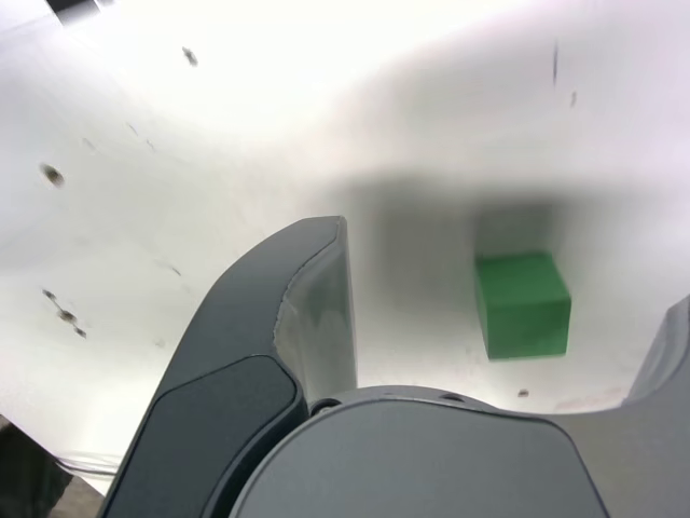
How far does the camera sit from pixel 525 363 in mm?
282

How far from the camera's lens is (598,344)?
0.264 metres

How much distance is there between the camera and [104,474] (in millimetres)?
437

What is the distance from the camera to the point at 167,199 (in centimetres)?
23.0

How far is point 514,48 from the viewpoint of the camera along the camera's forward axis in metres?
0.170

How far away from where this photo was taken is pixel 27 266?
272 millimetres

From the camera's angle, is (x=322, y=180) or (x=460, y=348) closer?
(x=322, y=180)

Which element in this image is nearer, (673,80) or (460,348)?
(673,80)

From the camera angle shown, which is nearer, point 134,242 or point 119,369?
point 134,242

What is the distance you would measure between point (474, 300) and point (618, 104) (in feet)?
0.405

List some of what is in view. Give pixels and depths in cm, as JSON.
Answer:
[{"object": "green cube", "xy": [523, 305], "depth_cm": 20.4}]

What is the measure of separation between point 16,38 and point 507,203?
9.49 inches

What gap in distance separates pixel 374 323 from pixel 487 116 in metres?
0.142

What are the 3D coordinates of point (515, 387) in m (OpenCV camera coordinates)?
(0.123, 0.091, 0.297)

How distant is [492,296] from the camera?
21.2cm

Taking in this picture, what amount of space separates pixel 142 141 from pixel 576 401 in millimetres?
326

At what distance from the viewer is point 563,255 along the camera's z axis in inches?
8.96

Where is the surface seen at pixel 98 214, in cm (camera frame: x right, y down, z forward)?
(-14.0, -2.6, 24.1)
